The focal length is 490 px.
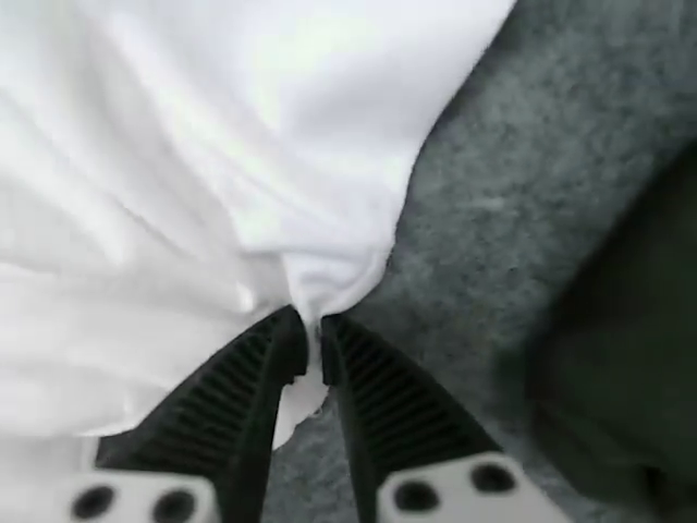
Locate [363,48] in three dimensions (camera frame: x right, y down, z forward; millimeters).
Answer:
(4, -39, 93)

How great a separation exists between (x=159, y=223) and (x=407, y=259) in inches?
2.25

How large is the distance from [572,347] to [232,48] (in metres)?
0.09

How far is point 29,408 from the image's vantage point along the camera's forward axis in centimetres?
12.7

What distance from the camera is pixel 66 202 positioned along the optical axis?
0.354ft

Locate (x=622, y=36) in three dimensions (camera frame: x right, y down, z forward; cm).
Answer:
(5.5, -4.3, 9.8)

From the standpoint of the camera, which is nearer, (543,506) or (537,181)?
(543,506)

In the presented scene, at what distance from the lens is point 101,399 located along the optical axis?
12.7 cm

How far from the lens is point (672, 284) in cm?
9.1

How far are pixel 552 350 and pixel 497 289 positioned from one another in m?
0.02

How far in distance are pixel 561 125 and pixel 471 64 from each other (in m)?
0.02

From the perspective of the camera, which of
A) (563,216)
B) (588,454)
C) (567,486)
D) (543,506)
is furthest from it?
(567,486)

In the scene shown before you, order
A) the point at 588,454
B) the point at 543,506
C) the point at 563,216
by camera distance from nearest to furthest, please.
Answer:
the point at 543,506, the point at 588,454, the point at 563,216

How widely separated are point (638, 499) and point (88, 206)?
0.419ft

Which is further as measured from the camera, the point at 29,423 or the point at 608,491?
the point at 29,423

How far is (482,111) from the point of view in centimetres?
10.3

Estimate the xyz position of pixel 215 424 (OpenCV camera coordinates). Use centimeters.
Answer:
(-2.3, 3.0, 8.9)

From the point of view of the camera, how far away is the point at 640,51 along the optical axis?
99mm

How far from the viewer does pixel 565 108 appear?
0.337 feet

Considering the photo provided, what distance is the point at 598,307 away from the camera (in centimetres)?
9.8

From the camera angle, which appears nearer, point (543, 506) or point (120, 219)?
point (543, 506)

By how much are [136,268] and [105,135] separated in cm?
3.0

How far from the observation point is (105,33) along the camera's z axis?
0.10m
